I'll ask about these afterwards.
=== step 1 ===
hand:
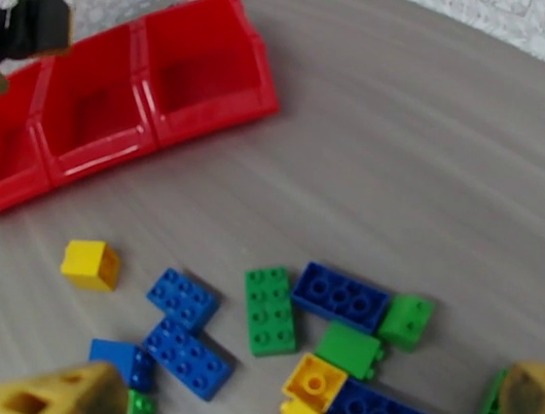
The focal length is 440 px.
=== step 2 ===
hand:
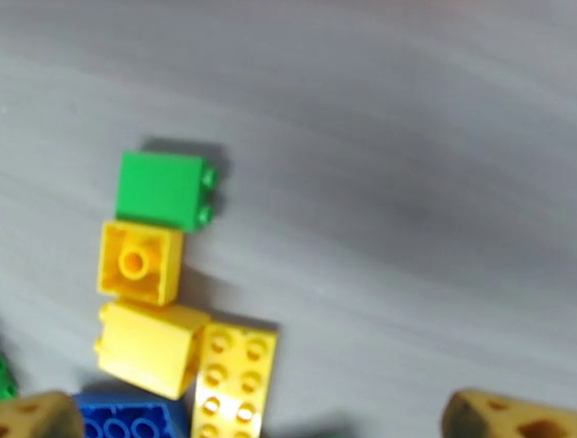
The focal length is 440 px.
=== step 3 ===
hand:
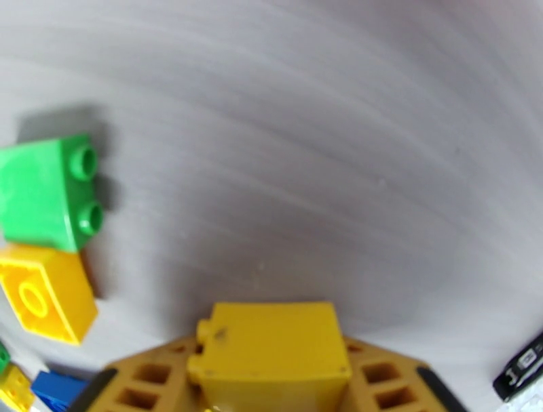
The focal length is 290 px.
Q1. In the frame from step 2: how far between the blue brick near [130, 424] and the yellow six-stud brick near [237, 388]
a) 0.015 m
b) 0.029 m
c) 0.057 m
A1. c

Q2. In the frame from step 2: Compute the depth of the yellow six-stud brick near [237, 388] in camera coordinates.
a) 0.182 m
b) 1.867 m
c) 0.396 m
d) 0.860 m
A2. a

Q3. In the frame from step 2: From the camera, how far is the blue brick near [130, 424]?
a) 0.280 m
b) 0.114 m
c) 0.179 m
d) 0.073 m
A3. c

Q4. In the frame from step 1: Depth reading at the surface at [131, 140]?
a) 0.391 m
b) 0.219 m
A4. a

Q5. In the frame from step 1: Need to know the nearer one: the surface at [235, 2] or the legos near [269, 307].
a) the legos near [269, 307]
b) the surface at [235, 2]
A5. a

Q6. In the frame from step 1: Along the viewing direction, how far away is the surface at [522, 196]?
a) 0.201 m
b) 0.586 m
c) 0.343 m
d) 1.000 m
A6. c

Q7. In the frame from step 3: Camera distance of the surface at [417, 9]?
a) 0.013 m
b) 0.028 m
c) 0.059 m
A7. c

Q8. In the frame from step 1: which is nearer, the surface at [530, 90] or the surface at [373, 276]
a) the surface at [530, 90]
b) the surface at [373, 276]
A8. b

